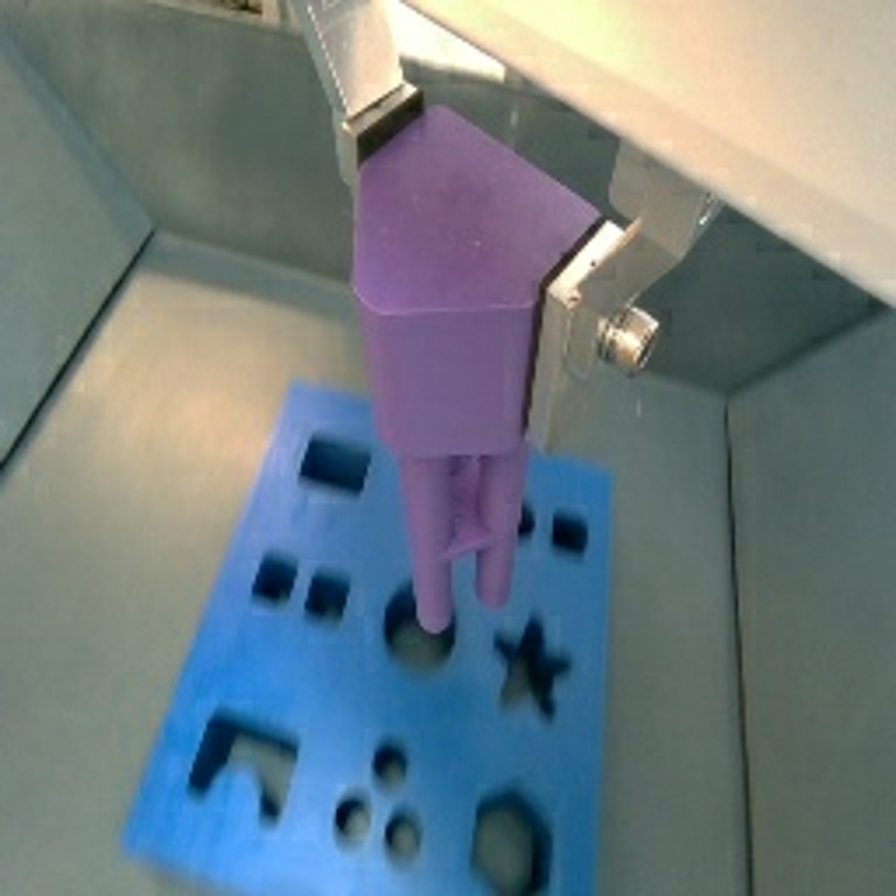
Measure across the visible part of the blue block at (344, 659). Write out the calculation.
True size ~ 22.5 cm
Opposite edges: (204, 617), (600, 737)
Size in the image = sqrt((600 - 204)**2 + (737 - 617)**2) = 414 px
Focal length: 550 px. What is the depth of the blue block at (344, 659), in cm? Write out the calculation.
Depth = focal length * true size / size in the image = 550 * 22.5 / 414 = 29.9 cm
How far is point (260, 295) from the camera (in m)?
0.489
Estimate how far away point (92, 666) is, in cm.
34.3
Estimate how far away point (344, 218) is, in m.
0.468
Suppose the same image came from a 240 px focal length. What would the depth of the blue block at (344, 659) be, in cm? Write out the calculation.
Depth = focal length * true size / size in the image = 240 * 22.5 / 414 = 13.0 cm
